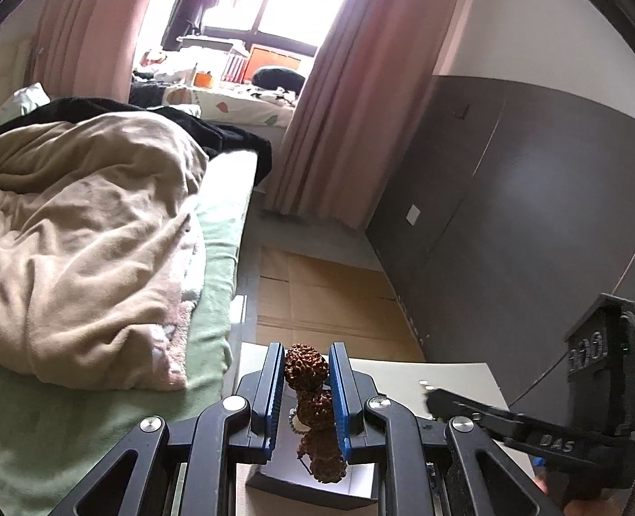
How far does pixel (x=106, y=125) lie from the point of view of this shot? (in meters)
Close to 0.358 m.
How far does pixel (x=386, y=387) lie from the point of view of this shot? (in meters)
Close to 0.320 m.
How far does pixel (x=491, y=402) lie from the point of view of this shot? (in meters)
Close to 0.338 m.
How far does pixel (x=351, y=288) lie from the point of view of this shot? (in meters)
Close to 1.264 m.
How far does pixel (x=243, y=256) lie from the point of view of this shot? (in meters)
Close to 1.192 m.
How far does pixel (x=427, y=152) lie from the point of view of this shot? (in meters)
Close to 1.293 m.
